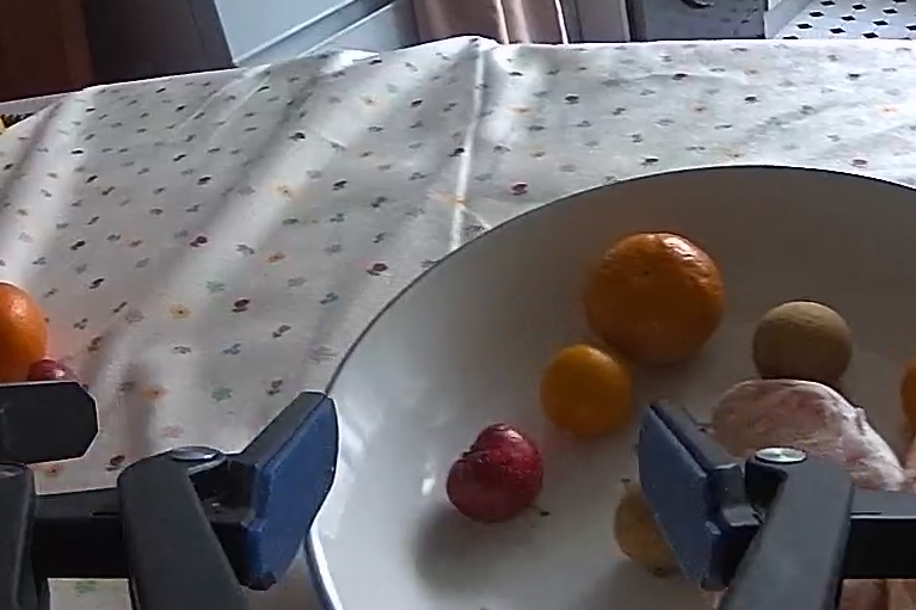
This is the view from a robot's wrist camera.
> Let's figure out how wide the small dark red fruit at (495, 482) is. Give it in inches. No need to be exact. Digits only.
1
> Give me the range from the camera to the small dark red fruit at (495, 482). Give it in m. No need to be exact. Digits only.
0.21
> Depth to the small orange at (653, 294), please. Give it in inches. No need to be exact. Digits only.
10
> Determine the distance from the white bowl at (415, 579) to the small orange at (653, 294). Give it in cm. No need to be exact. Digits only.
10
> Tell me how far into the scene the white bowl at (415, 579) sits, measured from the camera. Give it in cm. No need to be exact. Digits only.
19
